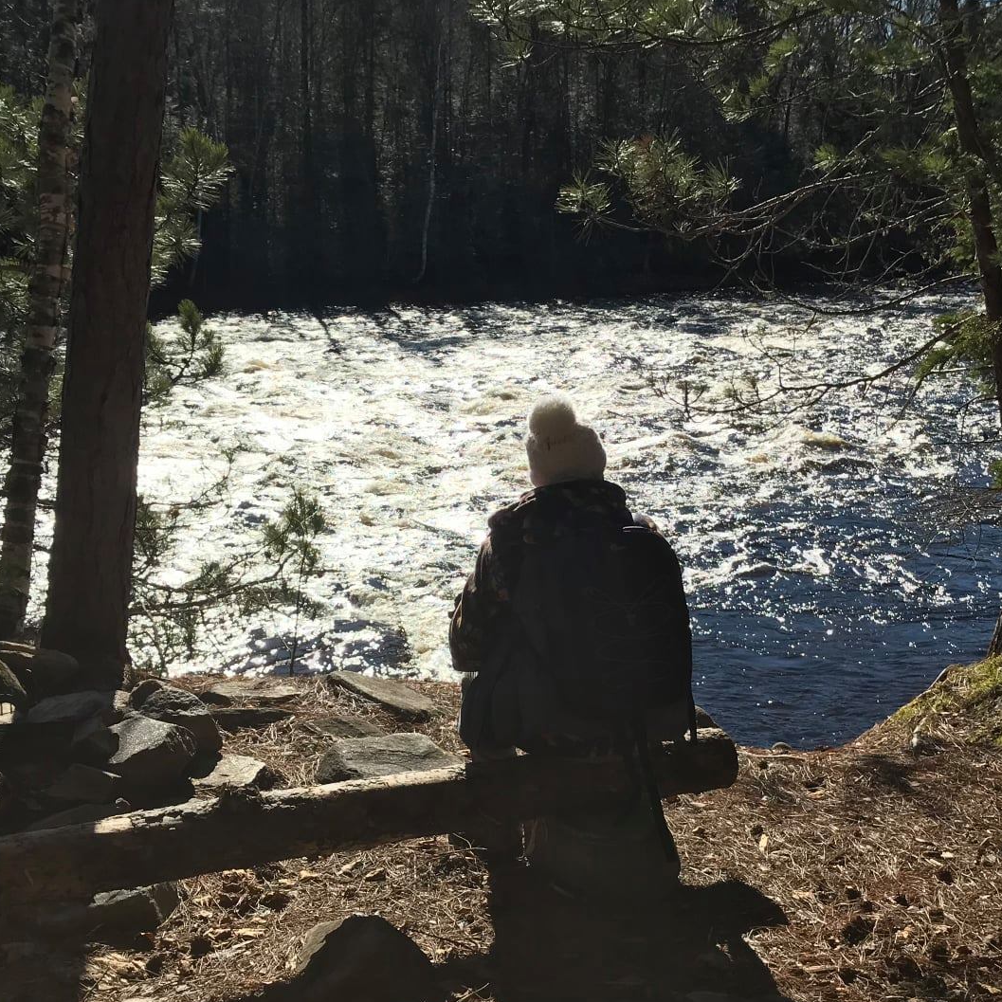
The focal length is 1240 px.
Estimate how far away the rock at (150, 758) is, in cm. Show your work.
Edges: (136, 714), (136, 802)
Real size ≈ 30.0 cm
Size in pixels = 802 − 714 = 88 px
Distance from the camera = focal length × real size / size in pixels = 1240 × 30.0 / 88 = 422.7 cm
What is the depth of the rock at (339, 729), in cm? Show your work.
Edges: (303, 722), (386, 733)
Real size ≈ 37.1 cm
Size in pixels = √((386 − 303)² + (733 − 722)²) = 84 px
Distance from the camera = focal length × real size / size in pixels = 1240 × 37.1 / 84 = 547.7 cm
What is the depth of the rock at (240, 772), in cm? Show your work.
Edges: (192, 783), (276, 774)
Real size ≈ 30.6 cm
Size in pixels = √((276 − 192)² + (783 − 774)²) = 84 px
Distance from the camera = focal length × real size / size in pixels = 1240 × 30.6 / 84 = 451.7 cm
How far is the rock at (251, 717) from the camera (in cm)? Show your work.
Edges: (215, 720), (291, 714)
Real size ≈ 35.3 cm
Size in pixels = √((291 − 215)² + (720 − 714)²) = 76 px
Distance from the camera = focal length × real size / size in pixels = 1240 × 35.3 / 76 = 575.9 cm
